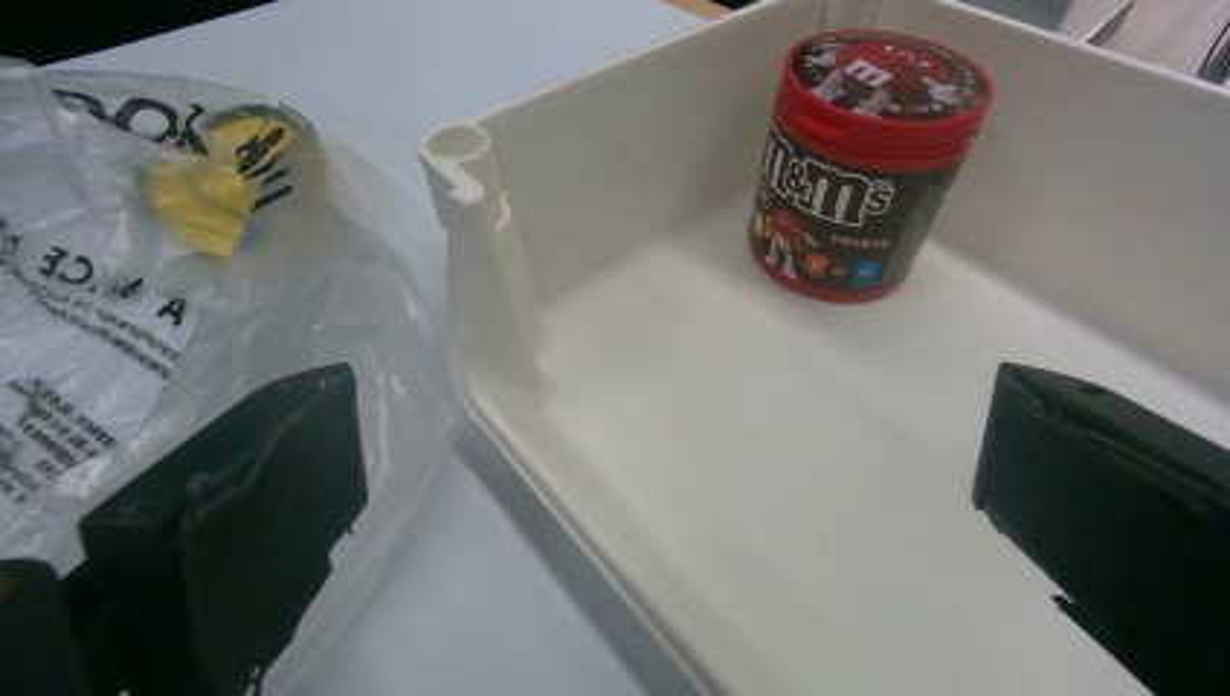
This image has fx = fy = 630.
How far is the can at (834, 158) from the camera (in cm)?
19.6
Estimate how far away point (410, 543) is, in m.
0.18
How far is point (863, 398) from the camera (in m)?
0.21
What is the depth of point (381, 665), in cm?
15.8
